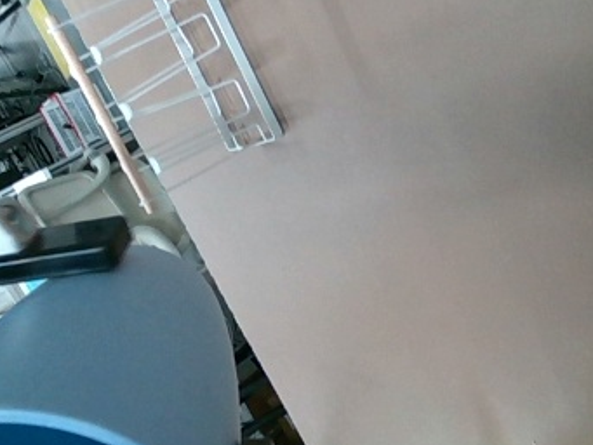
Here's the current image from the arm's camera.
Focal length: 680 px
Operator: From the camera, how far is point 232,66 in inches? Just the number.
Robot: 32.1
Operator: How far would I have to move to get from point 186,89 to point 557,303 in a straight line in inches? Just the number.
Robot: 22.2
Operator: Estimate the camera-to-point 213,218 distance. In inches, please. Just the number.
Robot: 43.4
